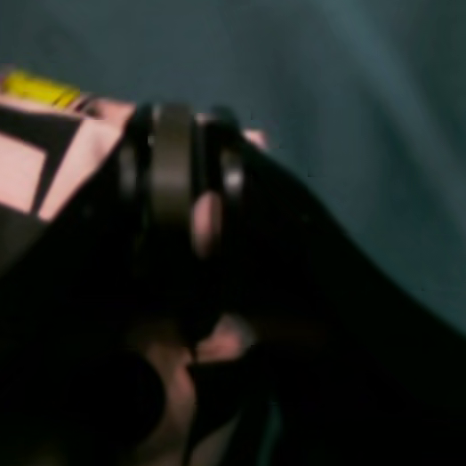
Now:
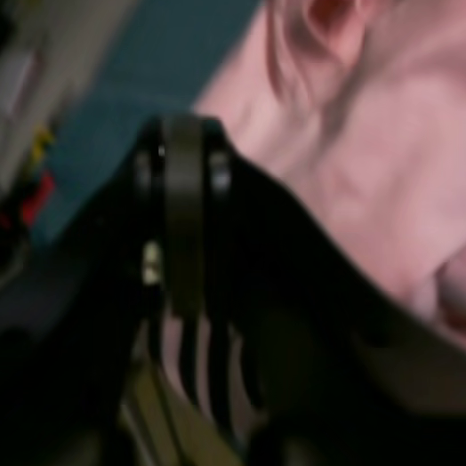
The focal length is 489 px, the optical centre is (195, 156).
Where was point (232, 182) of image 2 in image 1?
on the gripper
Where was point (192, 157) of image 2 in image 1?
on the gripper
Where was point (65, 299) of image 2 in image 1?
on the gripper
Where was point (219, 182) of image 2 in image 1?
on the gripper
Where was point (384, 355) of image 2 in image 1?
on the gripper
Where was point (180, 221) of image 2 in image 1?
on the gripper
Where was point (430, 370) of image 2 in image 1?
on the gripper
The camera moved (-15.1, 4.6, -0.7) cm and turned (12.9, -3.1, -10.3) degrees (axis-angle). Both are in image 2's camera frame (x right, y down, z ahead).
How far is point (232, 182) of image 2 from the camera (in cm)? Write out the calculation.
Same point in image 1: it moves with the camera, so can't triangulate
Depth by eye ~ 9.0 cm
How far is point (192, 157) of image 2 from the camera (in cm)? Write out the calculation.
Same point in image 1: it moves with the camera, so can't triangulate
Depth by eye ~ 9.1 cm
